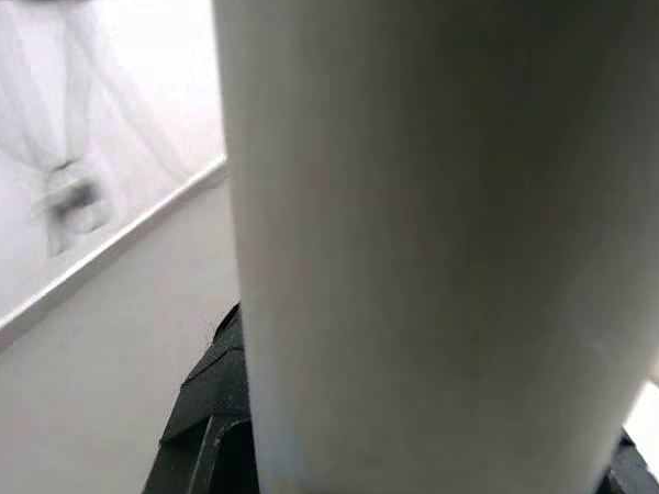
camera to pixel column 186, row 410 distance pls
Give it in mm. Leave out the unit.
66
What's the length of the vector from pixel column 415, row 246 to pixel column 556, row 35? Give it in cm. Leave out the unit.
2.1
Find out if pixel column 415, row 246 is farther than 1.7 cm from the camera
Yep.
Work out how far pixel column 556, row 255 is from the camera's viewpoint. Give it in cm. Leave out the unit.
4.3
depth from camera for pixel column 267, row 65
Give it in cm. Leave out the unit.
4.2
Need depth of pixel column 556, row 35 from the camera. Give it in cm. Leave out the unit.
3.5
